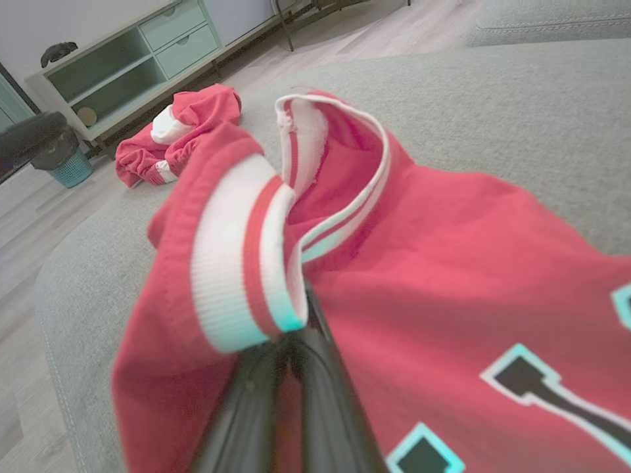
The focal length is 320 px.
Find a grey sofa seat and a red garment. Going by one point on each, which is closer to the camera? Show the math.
Grey sofa seat: at (571, 117), depth ~ 16.8 cm
Red garment: at (153, 155), depth ~ 33.6 cm
Depths: 16.8 < 33.6
Closer to the camera: grey sofa seat
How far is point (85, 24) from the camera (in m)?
1.72
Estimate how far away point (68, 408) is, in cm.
20.9
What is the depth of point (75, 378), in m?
0.22
